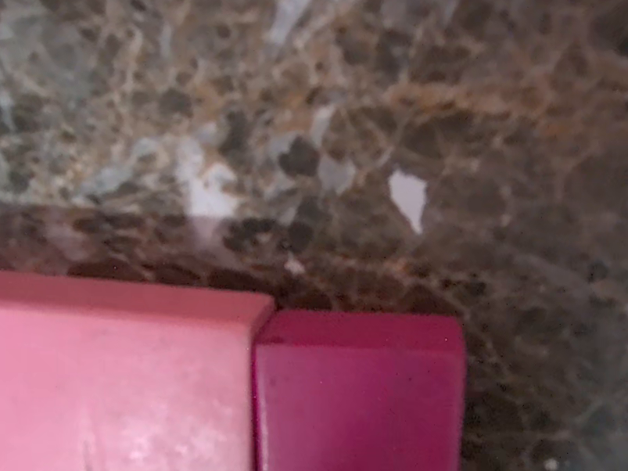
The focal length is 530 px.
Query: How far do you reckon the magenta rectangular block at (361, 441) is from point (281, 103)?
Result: 1.8 inches.
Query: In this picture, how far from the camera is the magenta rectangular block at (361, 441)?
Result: 2.8 inches.
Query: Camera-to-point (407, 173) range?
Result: 3.1 inches.
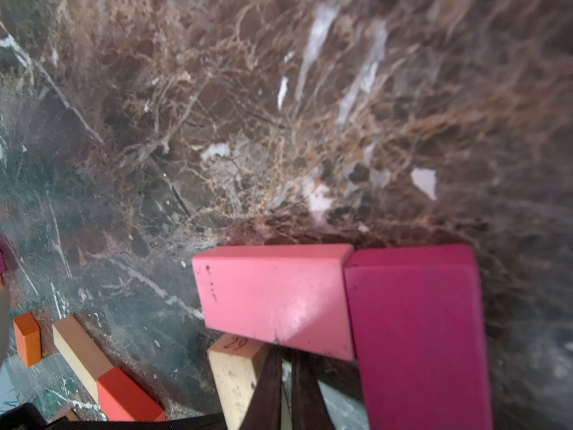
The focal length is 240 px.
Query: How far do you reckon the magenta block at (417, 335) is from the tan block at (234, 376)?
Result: 2.8 inches.
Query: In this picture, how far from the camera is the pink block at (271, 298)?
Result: 3.0 inches.
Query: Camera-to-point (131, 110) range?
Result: 4.7 inches.
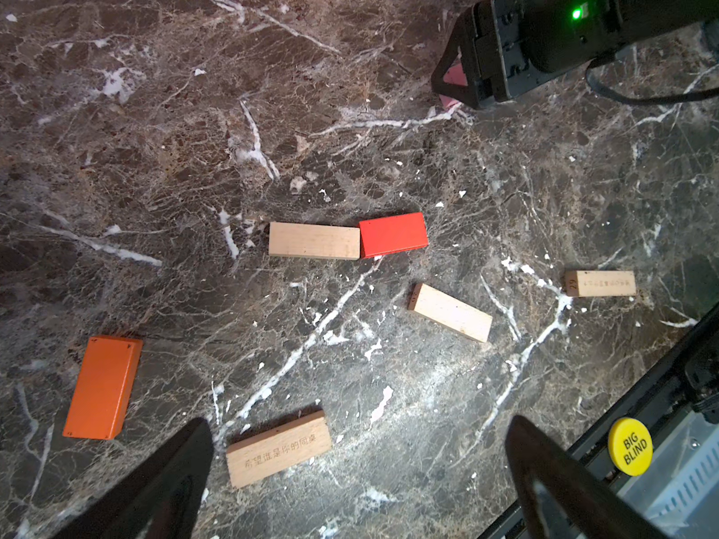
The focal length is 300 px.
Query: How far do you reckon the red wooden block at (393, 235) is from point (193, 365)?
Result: 7.4 inches.
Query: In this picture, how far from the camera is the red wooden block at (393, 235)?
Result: 10.5 inches.
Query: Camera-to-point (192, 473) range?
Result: 3.4 inches.
